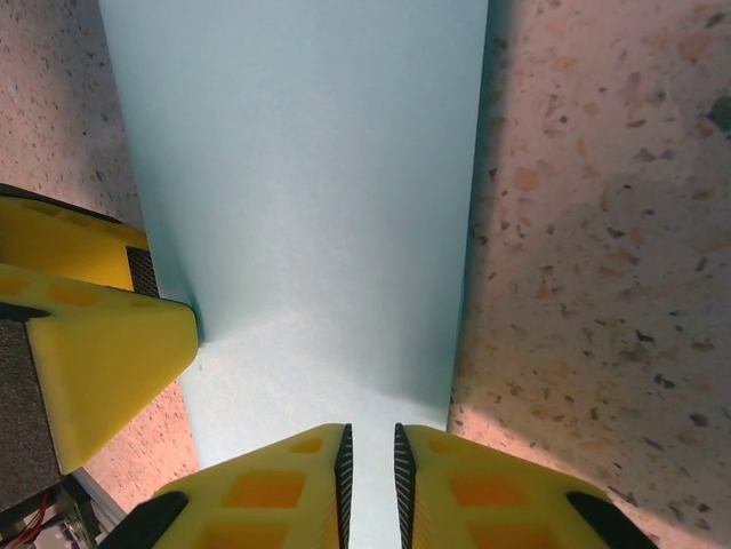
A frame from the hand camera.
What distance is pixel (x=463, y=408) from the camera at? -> From the viewpoint of this photo, pixel (x=463, y=408) is 101 millimetres away.
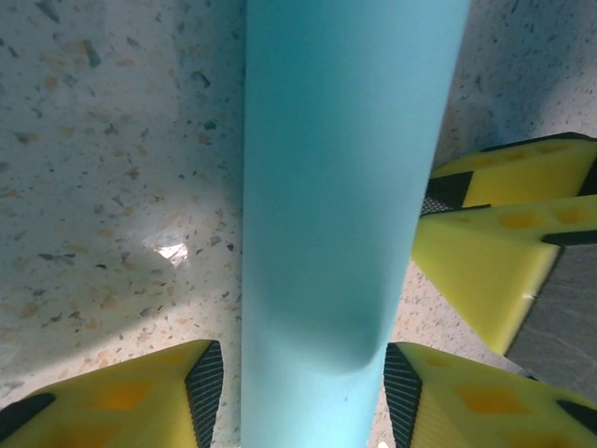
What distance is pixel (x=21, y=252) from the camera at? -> From the viewpoint of this photo, pixel (x=21, y=252) is 76 millimetres away.
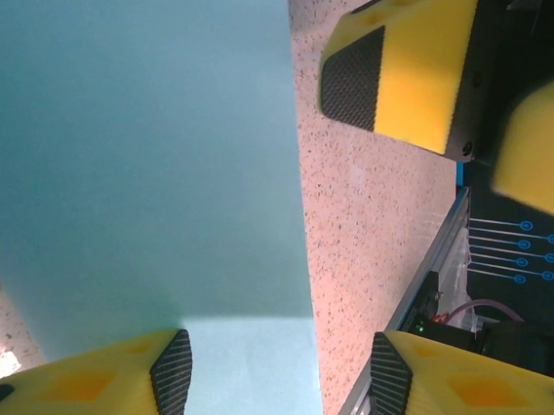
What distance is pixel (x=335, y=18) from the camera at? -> From the viewpoint of this photo, pixel (x=335, y=18) is 227 millimetres away.
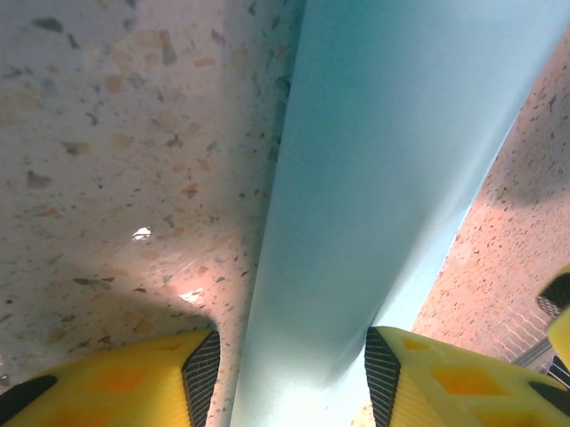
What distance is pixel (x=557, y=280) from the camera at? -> From the viewpoint of this photo, pixel (x=557, y=280) is 112 millimetres away.
